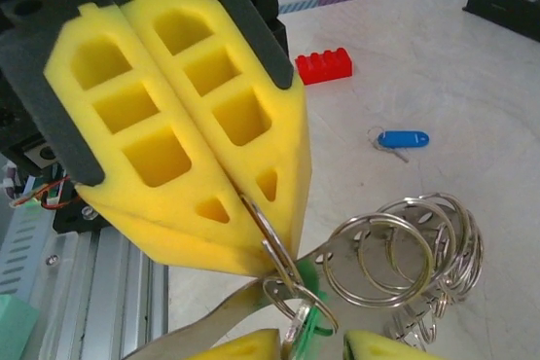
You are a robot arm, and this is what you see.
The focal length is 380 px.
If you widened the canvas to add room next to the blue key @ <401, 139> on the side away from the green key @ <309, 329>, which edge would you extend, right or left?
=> right
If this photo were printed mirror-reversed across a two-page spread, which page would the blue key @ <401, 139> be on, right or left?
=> left
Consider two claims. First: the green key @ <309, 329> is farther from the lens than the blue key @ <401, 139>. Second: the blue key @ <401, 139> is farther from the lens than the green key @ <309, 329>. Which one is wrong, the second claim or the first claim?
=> the first claim
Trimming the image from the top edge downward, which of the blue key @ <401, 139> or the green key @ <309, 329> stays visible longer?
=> the green key
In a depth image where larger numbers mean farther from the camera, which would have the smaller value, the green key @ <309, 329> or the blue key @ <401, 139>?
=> the green key
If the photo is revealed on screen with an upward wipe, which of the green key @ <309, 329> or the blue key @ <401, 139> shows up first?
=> the green key
